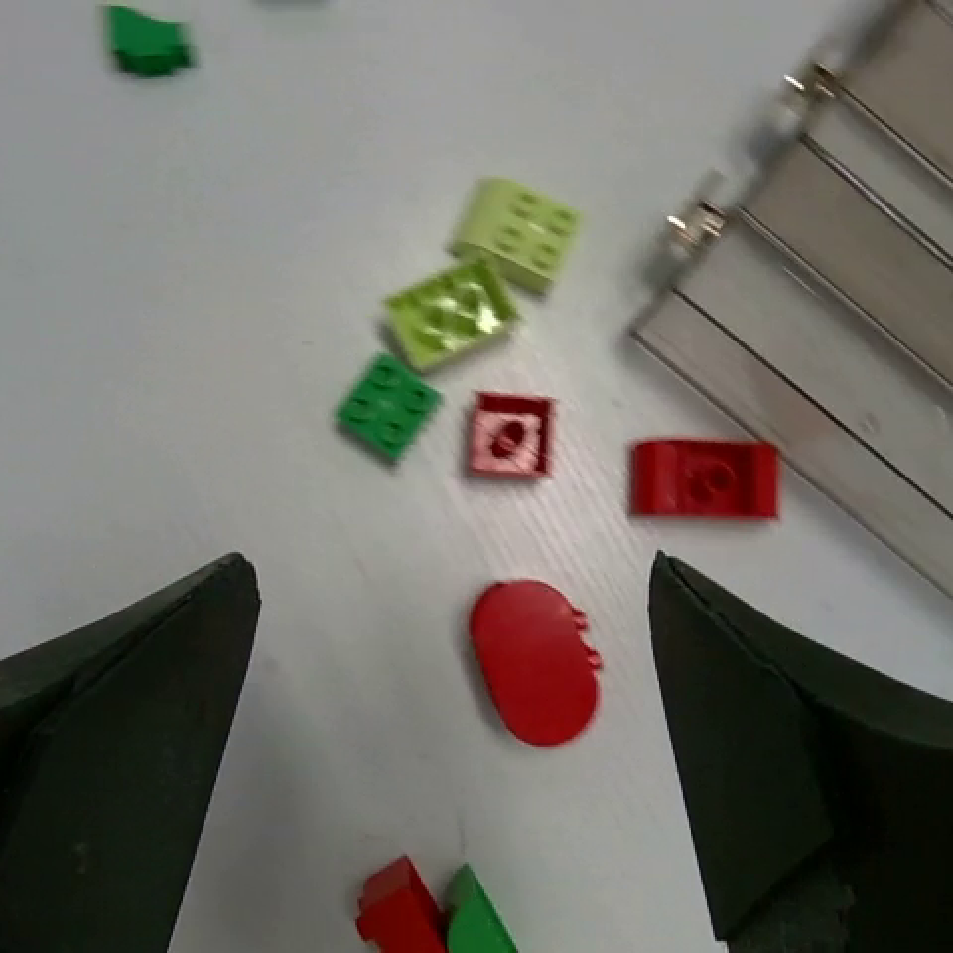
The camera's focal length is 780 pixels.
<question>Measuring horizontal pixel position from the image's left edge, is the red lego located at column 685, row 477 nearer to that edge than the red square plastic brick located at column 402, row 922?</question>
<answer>No</answer>
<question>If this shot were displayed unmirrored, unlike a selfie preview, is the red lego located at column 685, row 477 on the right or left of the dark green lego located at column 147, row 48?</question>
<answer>Right</answer>
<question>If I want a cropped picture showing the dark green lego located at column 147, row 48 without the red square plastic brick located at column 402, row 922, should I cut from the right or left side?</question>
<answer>Right</answer>
